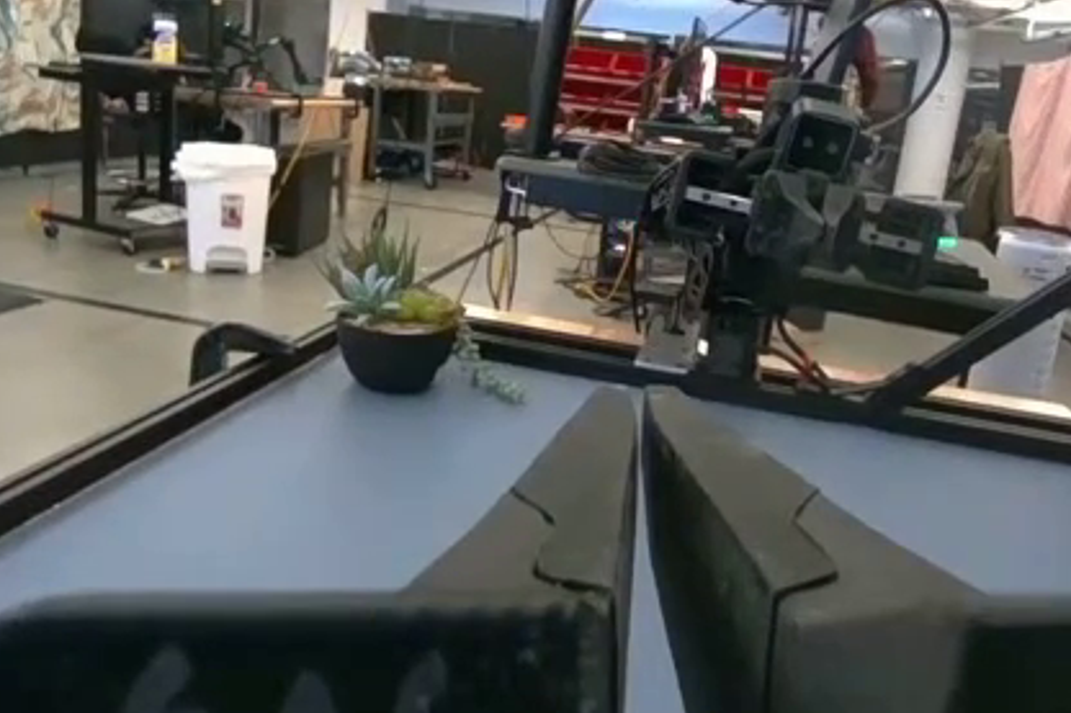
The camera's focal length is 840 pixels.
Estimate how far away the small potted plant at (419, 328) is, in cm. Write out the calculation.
Real size ≈ 10.2 cm
Edge pixels: (353, 375), (456, 303)
Apparent size = √((456 - 353)² + (375 - 303)²) = 126 px
Depth = focal length · real size / apparent size = 840 · 10.2 / 126 = 68.0 cm
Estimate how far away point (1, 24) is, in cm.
506.6
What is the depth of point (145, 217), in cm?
445.1
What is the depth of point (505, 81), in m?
5.679
